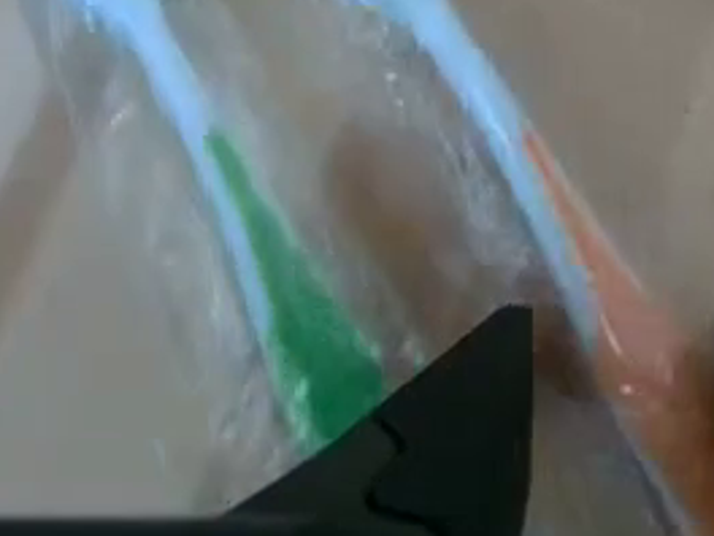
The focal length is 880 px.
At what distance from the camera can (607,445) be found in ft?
0.357

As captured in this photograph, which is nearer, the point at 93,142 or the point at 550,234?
the point at 550,234

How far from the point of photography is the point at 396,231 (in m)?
0.120

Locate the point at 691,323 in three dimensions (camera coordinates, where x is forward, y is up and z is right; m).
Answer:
(0.107, -0.007, 0.043)

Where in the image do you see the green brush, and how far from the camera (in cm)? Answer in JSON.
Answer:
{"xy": [244, 255], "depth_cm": 12.3}

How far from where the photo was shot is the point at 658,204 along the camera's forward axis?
11.0 centimetres

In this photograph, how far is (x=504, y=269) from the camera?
11.5cm

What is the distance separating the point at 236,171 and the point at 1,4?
47 mm

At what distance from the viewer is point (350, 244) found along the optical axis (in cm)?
12.1

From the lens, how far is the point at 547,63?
0.116 metres

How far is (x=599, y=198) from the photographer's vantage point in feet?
0.369

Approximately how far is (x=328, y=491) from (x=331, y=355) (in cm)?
5.5

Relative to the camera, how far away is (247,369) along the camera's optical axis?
0.124 m

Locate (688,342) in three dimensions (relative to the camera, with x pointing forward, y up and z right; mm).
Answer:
(107, -10, 42)

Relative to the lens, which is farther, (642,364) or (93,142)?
(93,142)

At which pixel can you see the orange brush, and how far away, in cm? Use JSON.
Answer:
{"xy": [582, 288], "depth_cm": 11.0}

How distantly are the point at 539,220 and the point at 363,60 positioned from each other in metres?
0.034
